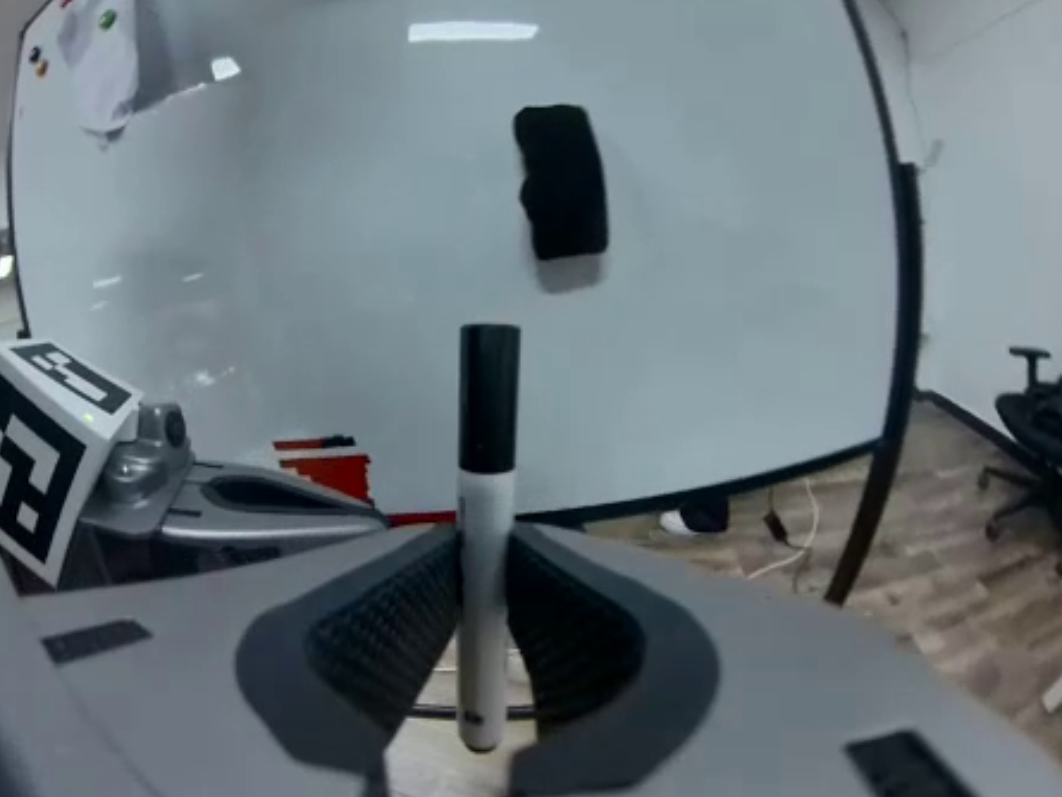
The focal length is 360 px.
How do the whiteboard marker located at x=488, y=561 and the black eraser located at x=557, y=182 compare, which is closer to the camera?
The whiteboard marker is closer.
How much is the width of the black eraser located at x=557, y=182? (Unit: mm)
Looks like 61 millimeters.
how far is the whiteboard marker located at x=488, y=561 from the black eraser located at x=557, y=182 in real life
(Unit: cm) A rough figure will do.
I'd say 24 centimeters.
